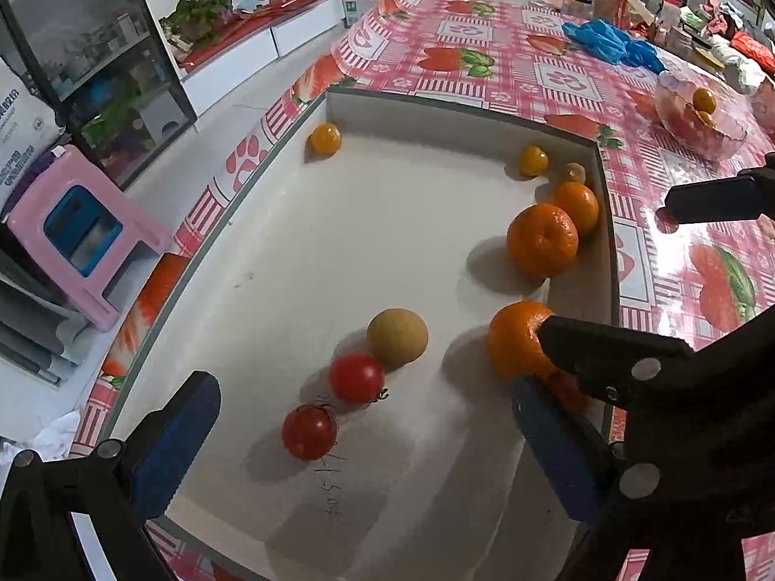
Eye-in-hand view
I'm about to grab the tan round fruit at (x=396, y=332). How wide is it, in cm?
approximately 2.7 cm
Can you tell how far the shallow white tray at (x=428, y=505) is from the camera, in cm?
approximately 13.0 cm
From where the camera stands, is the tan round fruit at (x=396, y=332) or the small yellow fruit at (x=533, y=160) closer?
the tan round fruit
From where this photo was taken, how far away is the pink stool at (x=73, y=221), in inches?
approximately 34.9 in
